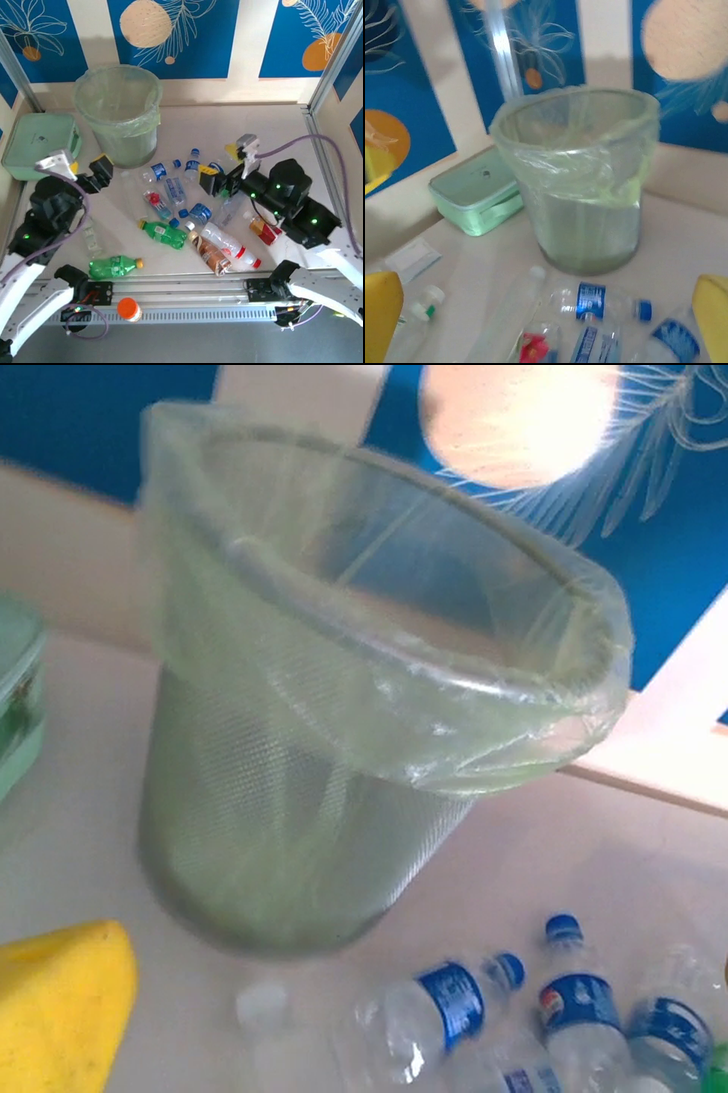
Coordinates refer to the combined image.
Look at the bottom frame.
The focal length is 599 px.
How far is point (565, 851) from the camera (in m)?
0.644
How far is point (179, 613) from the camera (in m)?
0.276
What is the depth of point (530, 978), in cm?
49.3
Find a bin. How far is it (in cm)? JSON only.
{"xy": [284, 807], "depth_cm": 31.8}
